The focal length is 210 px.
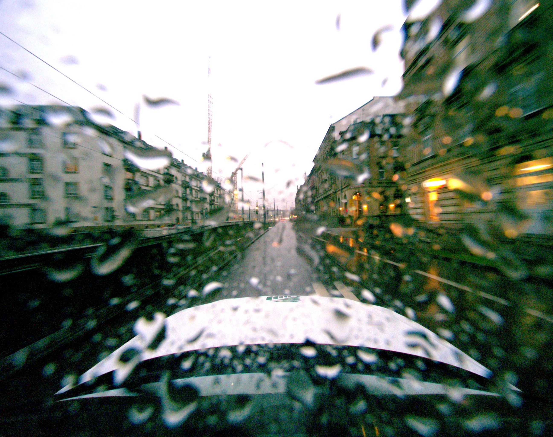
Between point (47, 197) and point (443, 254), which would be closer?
point (443, 254)

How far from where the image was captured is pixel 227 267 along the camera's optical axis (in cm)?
652

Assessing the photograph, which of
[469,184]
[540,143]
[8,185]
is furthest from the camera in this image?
[8,185]

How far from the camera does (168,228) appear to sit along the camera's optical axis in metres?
26.5

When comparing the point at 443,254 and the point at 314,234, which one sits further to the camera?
the point at 314,234

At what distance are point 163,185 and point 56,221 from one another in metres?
19.2

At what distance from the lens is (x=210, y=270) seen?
602 cm

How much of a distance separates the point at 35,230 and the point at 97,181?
74.1ft

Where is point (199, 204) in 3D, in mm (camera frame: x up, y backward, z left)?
(3885, -61798, 24270)

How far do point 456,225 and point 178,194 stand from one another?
5170 cm

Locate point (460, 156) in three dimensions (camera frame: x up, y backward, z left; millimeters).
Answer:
(3376, -11751, -10242)

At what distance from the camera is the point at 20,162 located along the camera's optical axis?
26059 mm

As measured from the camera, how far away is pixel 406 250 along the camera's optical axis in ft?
31.0

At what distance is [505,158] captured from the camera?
31.3 feet

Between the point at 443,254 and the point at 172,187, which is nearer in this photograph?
the point at 443,254

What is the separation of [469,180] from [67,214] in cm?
4137

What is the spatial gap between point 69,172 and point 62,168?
1.19m

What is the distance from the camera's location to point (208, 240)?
712 centimetres

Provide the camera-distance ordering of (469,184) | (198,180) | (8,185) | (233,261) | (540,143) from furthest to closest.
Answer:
(198,180) → (8,185) → (469,184) → (540,143) → (233,261)

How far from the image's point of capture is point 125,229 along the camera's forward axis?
3092 centimetres

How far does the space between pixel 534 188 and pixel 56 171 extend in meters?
43.7

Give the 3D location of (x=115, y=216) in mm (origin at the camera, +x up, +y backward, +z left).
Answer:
(56, -26491, 21113)

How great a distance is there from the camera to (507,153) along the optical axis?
799 centimetres
